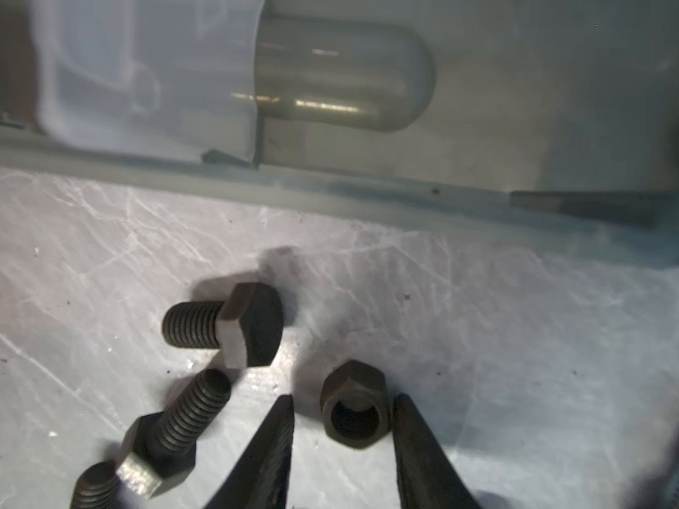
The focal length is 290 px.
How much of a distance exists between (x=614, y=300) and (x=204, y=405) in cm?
12.8

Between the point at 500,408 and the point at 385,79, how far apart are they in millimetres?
102

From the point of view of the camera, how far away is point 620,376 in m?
0.088

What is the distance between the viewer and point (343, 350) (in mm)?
96

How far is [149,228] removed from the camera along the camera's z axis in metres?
0.095

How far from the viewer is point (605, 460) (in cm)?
9.3

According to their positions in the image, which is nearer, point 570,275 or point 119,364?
point 570,275

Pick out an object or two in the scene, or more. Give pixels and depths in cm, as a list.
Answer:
- organizer box (385, 185): 8.4 cm
- black nut (354, 407): 9.3 cm

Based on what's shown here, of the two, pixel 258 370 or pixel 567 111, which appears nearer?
pixel 567 111

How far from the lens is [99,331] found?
0.105 m

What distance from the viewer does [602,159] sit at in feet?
0.248

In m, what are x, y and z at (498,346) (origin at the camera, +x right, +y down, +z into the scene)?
(0.050, 0.027, 0.090)

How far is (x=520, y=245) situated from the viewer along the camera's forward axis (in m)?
0.084

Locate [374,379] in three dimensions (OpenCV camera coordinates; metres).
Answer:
(0.011, 0.037, 0.090)

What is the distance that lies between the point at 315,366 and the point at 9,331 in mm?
117

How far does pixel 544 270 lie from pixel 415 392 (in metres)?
0.054

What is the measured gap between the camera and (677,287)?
8.1 cm
